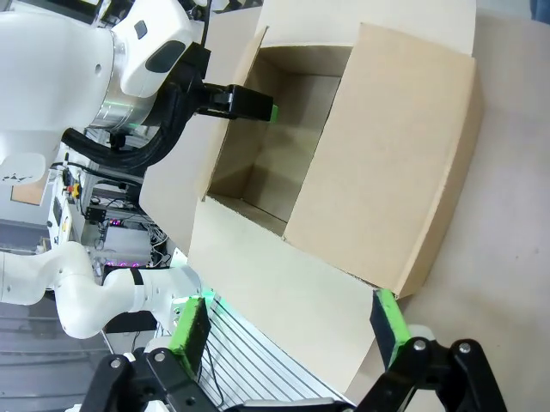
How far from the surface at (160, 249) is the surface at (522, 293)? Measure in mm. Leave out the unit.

2516

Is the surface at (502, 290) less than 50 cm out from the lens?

yes

